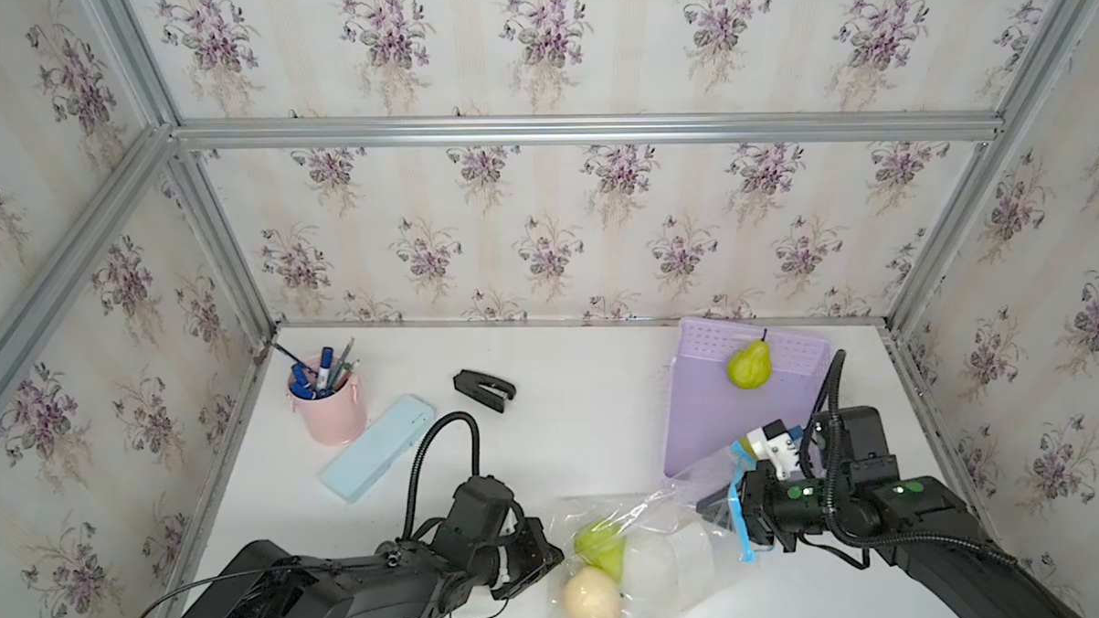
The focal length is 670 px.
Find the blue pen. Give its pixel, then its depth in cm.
(327, 354), 101.7 cm
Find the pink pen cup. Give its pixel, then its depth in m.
(340, 417), 1.028 m
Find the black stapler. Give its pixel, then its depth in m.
(470, 384), 1.117 m
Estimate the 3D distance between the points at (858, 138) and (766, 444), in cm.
53.7
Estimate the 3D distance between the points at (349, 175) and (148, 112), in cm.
26.9
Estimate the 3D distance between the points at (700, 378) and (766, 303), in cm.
22.8
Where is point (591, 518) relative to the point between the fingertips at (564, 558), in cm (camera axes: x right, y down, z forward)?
3.7, -5.4, -0.3
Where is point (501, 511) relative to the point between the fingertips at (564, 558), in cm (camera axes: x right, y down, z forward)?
-6.9, -9.2, -15.8
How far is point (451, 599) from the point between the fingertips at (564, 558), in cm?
24.6
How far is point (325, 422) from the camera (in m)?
1.04
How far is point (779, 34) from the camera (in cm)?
90.1
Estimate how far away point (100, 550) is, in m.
0.83
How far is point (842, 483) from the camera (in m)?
0.66
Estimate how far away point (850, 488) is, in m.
0.65
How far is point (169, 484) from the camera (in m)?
0.98
